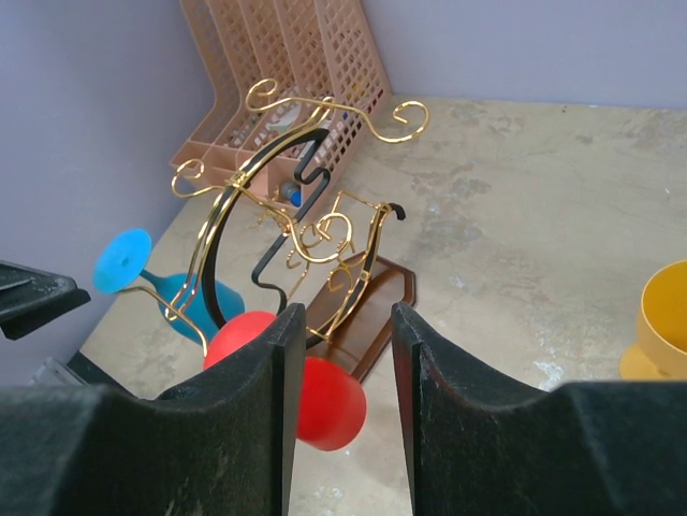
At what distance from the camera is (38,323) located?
0.41 metres

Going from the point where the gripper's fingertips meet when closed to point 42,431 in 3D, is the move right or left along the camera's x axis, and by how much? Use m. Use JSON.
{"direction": "left", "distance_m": 0.023}

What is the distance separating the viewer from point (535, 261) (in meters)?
0.55

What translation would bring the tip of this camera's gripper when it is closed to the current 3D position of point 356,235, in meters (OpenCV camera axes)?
(0.011, -0.060, 0.530)

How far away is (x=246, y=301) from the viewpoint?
2.288 ft

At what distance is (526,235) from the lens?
0.57m

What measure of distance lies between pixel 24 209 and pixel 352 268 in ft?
1.85

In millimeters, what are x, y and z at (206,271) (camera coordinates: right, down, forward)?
(-133, 7, 388)

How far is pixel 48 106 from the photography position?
0.69 meters

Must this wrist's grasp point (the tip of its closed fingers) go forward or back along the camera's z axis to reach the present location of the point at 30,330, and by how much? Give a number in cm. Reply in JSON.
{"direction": "forward", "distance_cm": 25.7}

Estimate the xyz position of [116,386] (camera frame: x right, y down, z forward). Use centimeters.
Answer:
(-40.2, 21.0, 71.6)

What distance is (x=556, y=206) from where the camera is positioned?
1.889 feet

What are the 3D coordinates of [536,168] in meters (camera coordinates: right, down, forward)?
(0.273, -0.141, 0.618)

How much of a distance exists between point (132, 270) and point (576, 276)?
1.662 ft

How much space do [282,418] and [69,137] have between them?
0.83 meters

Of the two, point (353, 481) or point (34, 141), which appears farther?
point (34, 141)

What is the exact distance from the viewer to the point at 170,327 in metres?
0.74

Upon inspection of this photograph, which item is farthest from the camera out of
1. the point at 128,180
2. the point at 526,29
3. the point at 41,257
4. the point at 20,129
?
the point at 128,180

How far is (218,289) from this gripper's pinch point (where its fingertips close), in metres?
0.40

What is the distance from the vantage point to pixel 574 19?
1.827 ft

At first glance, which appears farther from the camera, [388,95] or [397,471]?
[388,95]

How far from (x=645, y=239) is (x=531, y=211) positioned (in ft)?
0.46

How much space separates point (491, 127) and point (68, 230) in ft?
2.52

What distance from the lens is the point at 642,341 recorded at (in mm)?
341

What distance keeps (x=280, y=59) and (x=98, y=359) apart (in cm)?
65.3

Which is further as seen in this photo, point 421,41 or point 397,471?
point 421,41

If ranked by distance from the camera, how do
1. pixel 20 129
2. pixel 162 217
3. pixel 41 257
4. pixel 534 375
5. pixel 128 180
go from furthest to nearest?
pixel 162 217 > pixel 128 180 > pixel 41 257 > pixel 20 129 > pixel 534 375
